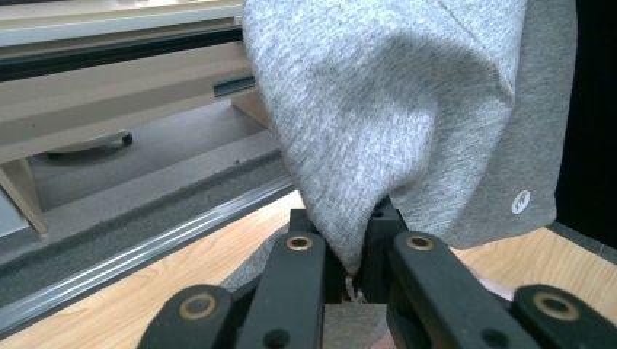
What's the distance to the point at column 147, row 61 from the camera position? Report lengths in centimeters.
about 116.3 cm
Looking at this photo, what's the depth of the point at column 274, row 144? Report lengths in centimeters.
about 173.1 cm
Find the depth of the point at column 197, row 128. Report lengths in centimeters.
about 183.0 cm
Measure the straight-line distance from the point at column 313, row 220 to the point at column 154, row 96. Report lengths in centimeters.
about 134.3 cm
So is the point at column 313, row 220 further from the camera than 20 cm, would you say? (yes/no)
no
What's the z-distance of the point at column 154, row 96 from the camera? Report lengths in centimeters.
about 124.0 cm
